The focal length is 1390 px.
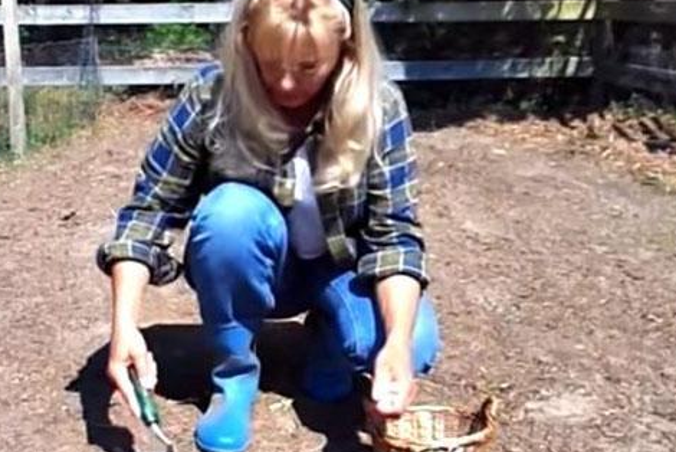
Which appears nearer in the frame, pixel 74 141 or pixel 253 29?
pixel 253 29

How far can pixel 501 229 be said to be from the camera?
442 centimetres

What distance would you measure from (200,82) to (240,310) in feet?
1.42

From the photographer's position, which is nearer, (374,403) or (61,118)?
(374,403)

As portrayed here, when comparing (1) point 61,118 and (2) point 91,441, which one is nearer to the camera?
(2) point 91,441

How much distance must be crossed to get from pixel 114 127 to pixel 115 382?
4.92 m

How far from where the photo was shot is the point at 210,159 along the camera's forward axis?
2.61m

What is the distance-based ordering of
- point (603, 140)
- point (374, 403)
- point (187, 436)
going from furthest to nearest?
1. point (603, 140)
2. point (187, 436)
3. point (374, 403)

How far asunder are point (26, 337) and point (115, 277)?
0.94 m

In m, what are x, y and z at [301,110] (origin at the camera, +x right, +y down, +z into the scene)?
(-0.07, -0.21, 2.52)

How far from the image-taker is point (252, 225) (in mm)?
2522

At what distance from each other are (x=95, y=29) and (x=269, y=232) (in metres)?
5.71

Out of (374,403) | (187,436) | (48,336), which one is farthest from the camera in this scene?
(48,336)

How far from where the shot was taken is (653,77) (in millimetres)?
6732

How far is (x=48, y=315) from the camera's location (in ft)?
11.4

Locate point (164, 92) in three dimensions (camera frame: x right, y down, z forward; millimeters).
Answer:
(-987, -758, 7905)

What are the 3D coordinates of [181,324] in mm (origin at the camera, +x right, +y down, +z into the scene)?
(-380, 240, 3386)

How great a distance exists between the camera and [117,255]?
2.47 metres

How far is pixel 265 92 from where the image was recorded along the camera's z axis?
246 cm

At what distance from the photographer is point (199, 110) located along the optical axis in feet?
8.41

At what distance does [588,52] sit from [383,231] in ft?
17.4

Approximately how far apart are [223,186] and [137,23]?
517 centimetres

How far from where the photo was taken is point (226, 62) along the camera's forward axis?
2.48 meters
